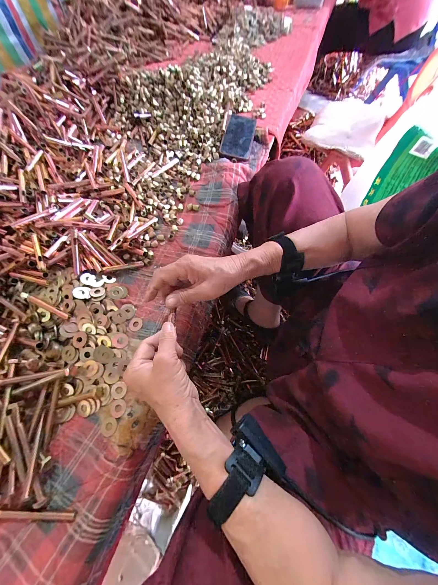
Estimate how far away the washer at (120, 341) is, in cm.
36.4
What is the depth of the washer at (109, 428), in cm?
31.5
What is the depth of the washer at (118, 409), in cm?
32.4
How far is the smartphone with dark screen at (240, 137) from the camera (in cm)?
54.7
